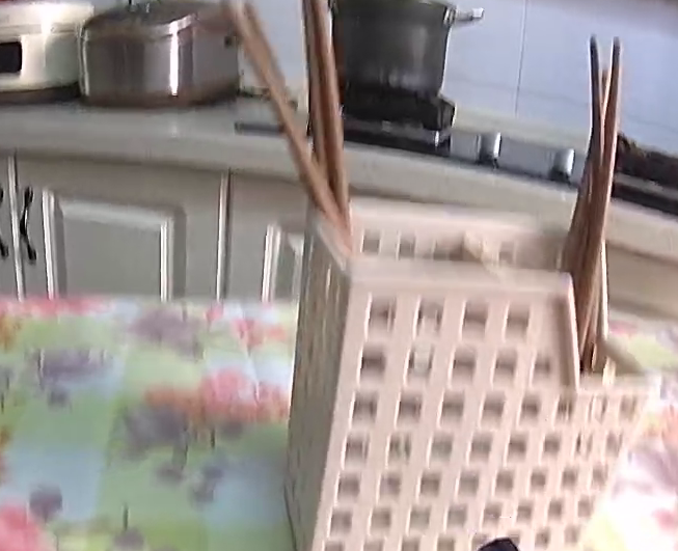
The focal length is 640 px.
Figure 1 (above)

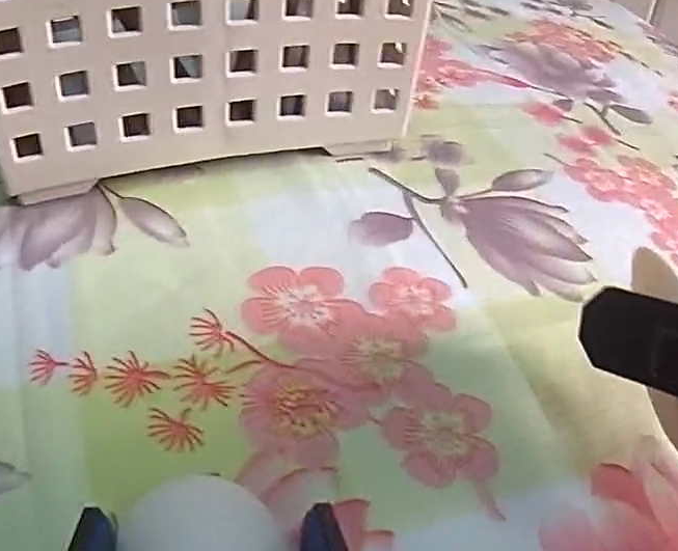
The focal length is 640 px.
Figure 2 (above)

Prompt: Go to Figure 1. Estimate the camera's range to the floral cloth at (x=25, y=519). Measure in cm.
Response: Depth: 26.5 cm.

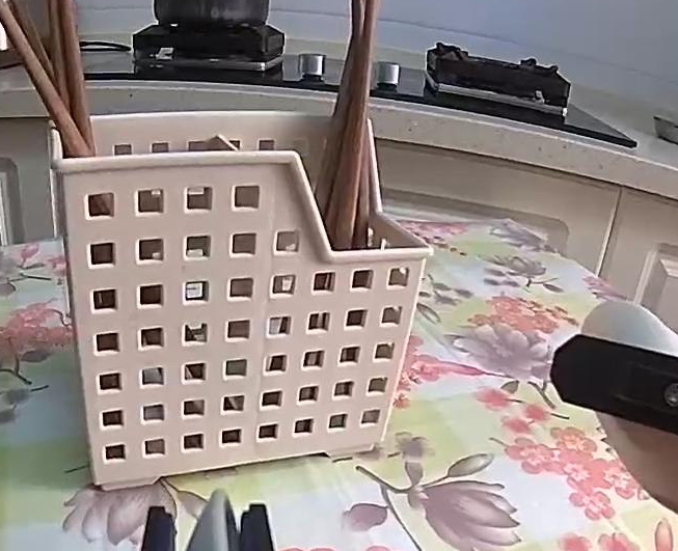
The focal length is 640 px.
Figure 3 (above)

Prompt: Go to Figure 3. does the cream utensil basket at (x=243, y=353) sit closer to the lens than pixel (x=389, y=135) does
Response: Yes

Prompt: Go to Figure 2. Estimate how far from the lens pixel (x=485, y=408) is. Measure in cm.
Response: 16.0 cm.

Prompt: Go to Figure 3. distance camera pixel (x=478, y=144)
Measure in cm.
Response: About 74.8 cm.

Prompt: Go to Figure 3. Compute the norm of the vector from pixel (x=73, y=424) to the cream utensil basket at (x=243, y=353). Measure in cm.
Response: 11.2 cm

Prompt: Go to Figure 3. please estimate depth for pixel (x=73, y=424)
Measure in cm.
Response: 29.5 cm.

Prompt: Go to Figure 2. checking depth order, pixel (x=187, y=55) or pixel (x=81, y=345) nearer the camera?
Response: Pixel (x=81, y=345).

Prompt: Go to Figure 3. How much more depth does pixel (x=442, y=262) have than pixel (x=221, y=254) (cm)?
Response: Close to 33.7 cm.

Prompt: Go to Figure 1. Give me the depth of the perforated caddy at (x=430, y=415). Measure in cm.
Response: I'd estimate 23.0 cm.

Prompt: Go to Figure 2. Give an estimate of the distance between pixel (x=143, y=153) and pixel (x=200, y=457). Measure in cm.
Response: 10.5 cm

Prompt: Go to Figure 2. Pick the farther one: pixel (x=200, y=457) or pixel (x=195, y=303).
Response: The more distant is pixel (x=195, y=303).

